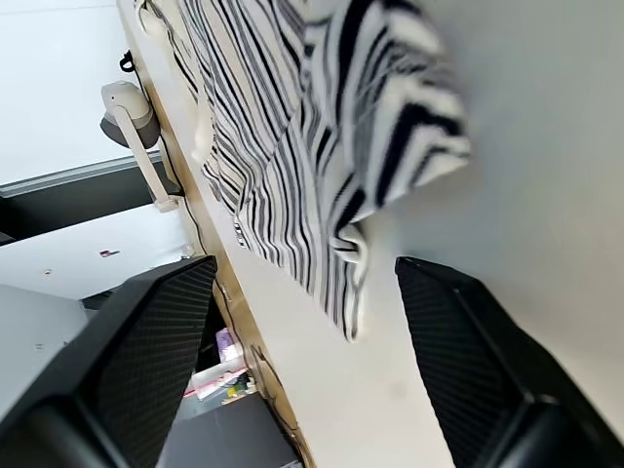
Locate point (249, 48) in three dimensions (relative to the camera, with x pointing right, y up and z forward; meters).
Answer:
(-0.028, 0.088, 0.129)

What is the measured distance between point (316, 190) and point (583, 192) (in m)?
0.087

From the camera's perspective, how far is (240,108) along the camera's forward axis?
162mm

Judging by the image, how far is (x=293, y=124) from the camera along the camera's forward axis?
0.396ft

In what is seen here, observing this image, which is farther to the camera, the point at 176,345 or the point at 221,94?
the point at 221,94

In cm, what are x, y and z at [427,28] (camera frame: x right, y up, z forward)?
(2.5, 4.7, 6.3)

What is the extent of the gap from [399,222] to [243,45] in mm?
110

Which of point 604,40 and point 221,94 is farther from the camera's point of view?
point 221,94

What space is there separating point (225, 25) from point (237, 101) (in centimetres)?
3.3

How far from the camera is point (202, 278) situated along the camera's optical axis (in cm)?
9.4

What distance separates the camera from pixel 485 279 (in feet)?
0.226

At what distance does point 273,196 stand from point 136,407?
0.404 ft

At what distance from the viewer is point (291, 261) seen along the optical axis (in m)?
0.185

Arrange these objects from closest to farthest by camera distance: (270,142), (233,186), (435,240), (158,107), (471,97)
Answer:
1. (471,97)
2. (435,240)
3. (270,142)
4. (233,186)
5. (158,107)

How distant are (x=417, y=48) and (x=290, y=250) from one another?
4.93 inches

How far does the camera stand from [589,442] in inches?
1.54

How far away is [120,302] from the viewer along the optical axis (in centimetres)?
6.5

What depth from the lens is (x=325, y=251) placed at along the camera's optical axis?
0.137 meters

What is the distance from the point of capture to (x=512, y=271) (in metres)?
0.065

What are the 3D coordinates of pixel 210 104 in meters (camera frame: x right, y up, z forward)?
(-0.069, 0.097, 0.199)

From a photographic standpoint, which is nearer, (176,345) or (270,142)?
(176,345)

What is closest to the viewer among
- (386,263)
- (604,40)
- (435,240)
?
(604,40)

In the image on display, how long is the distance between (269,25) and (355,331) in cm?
13.2
